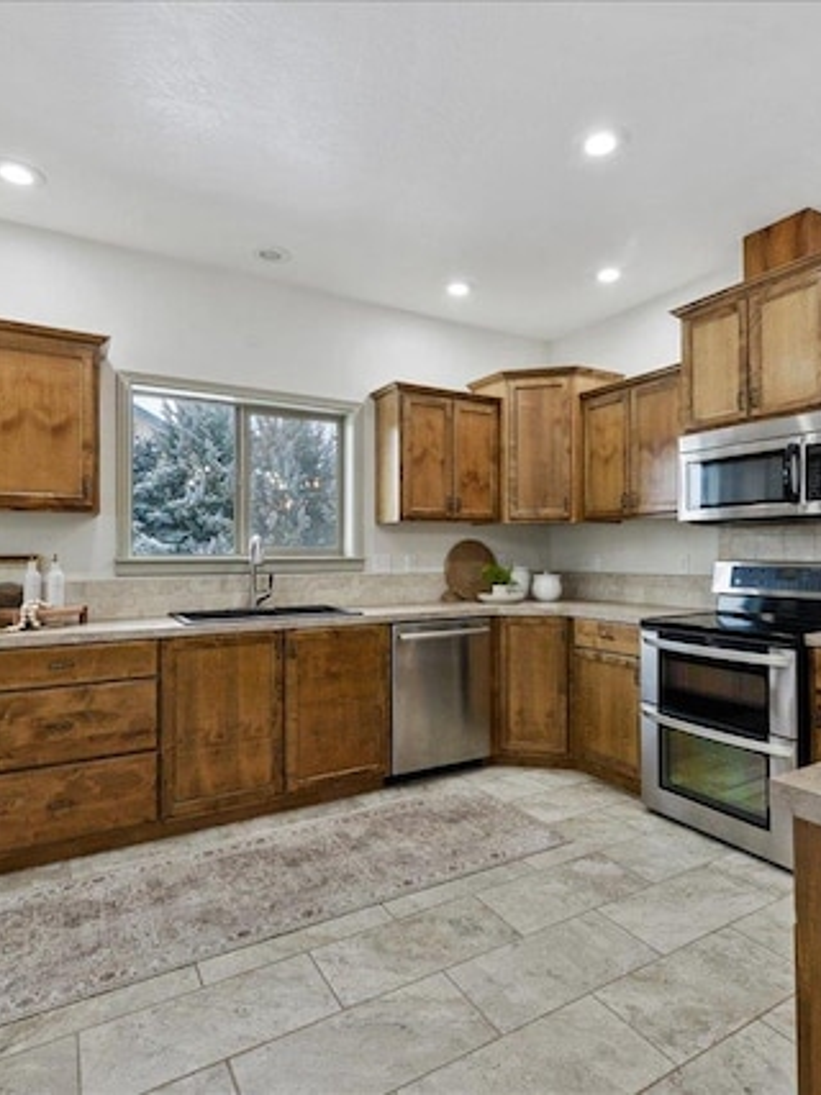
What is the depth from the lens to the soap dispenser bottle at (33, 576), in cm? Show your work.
Edges: (31, 556), (32, 603)
Actual size across the line of sight: about 22.3 cm
Size in pixels = sqrt((32 - 31)^2 + (603 - 556)^2) = 47 px
Focal length: about 660 px
Depth = focal length * actual size / size in pixels = 660 * 22.3 / 47 = 313.1 cm
